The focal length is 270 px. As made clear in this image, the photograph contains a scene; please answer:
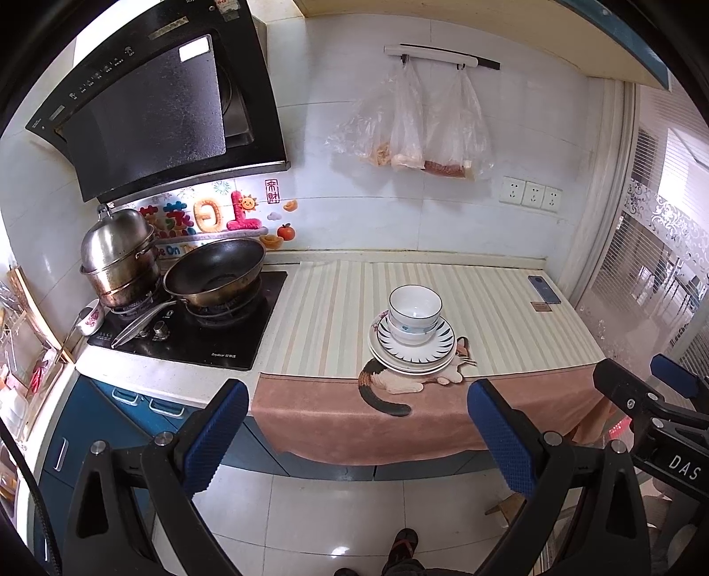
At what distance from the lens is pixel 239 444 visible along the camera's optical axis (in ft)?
2.23

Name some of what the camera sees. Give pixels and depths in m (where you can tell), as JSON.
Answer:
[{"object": "steel pot", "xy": [119, 259]}, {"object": "phone", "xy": [544, 290], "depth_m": 0.792}, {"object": "cat", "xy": [399, 390], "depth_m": 0.535}, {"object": "stove", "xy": [195, 326], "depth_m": 0.666}, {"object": "black wok", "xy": [215, 275], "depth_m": 0.738}]

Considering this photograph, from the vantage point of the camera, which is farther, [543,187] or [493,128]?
[543,187]

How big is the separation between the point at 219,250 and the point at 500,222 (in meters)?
0.92

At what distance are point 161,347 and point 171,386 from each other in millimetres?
146

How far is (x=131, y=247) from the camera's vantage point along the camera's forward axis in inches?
22.79

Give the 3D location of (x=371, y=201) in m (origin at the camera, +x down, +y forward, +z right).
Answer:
(-0.305, 0.793, 0.047)

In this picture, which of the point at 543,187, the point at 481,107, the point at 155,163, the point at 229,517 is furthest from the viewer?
the point at 229,517

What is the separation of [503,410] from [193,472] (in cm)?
10.9

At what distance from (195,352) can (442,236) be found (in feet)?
2.70

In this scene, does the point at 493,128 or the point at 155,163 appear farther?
the point at 493,128

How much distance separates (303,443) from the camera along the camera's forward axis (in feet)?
1.81

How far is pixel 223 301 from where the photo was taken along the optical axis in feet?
2.00

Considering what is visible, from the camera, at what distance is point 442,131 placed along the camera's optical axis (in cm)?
57.9

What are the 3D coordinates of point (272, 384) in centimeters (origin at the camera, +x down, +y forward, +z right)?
(17.8, 54.4, -17.9)

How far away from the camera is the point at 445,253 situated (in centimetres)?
89.4

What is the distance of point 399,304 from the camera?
1.925ft

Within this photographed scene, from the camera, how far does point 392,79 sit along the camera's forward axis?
51.6 centimetres
